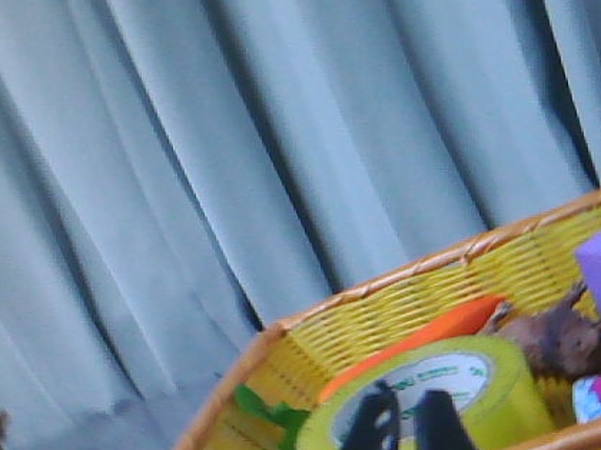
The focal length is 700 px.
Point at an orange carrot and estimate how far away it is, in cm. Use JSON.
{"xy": [468, 316], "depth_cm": 43.3}
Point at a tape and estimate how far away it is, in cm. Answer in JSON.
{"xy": [481, 369], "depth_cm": 32.6}
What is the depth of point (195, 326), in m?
0.679
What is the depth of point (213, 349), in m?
0.689
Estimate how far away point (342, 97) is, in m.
0.608
